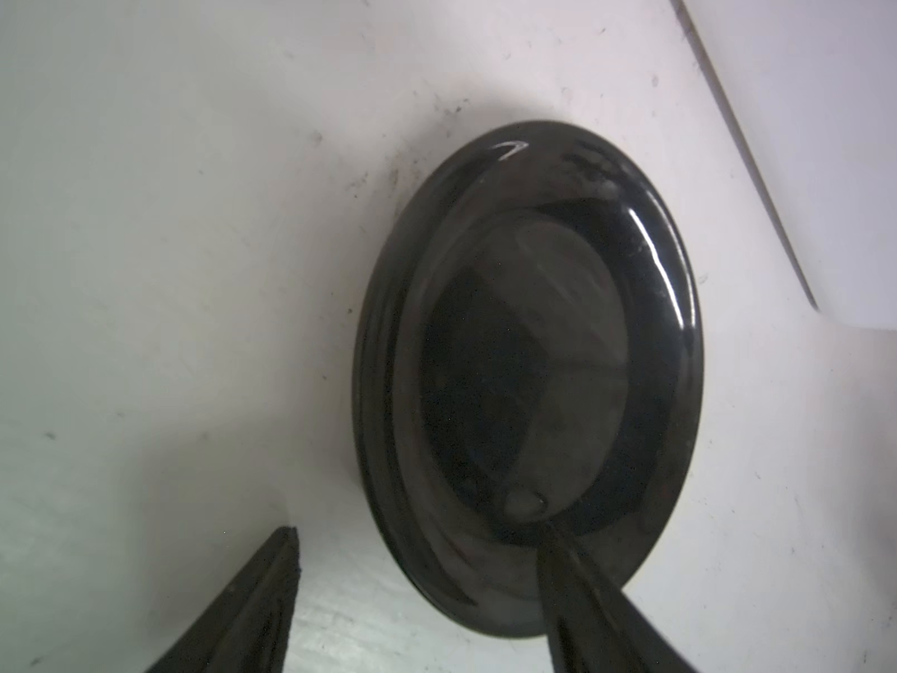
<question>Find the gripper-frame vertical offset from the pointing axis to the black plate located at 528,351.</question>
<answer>up by 2.5 cm</answer>
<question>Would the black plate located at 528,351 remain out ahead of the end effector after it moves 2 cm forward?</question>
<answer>yes</answer>
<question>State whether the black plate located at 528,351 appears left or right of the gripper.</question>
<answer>right</answer>
